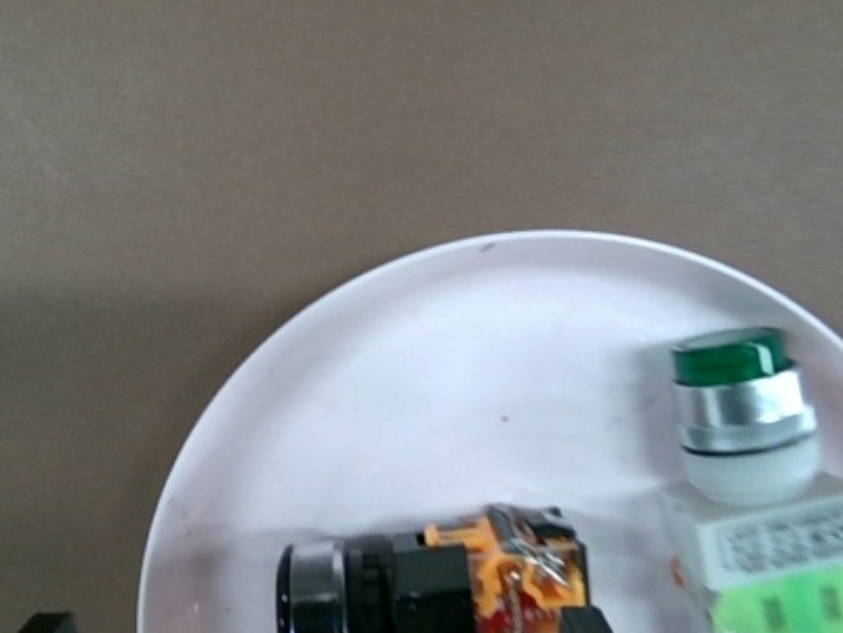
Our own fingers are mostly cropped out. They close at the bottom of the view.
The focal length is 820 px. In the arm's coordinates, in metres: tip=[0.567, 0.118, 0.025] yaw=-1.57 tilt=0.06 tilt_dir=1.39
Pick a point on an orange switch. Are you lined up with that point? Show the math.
Orange switch: pixel (419, 615)
Spot straight below the gripper: (328, 611)
Gap right in the picture ≈ 0.020 m
Gap up in the picture ≈ 0.000 m
Picture right, in the arm's axes = (cos(yaw), sin(yaw)) = (cos(-1.57), sin(-1.57)) = (0.001, -1.000)
Picture up, in the arm's axes = (-sin(yaw), cos(yaw)) = (1.000, 0.001)
Move = gap right * picture right + gap up * picture up = 0.020 * (0.001, -1.000) + 0.000 * (1.000, 0.001) = (0.000, -0.020) m
Goal = tip + move = (0.567, 0.118) + (0.000, -0.020) = (0.567, 0.098) m
Distance to move = sqrt(0.000^2 + (-0.020)^2) = 0.02000 m
Lined up (within 0.02 m)? 0.02000 >= 0.02, so no
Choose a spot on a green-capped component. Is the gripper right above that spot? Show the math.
Green-capped component: pixel (747, 491)
Spot straight below the gripper: (328, 611)
Gap right in the picture ≈ 0.088 m
Gap up in the picture ≈ 0.025 m
Picture right, in the arm's axes = (cos(yaw), sin(yaw)) = (cos(-1.57), sin(-1.57)) = (0.001, -1.000)
Picture up, in the arm's axes = (-sin(yaw), cos(yaw)) = (1.000, 0.001)
Move = gap right * picture right + gap up * picture up = 0.088 * (0.001, -1.000) + 0.025 * (1.000, 0.001) = (0.025, -0.088) m
Goal = tip + move = (0.567, 0.118) + (0.025, -0.088) = (0.592, 0.030) m
Distance to move = sqrt(0.025^2 + (-0.088)^2) = 0.091 m
Lined up (within 0.02 m)? 0.091 >= 0.02, so no
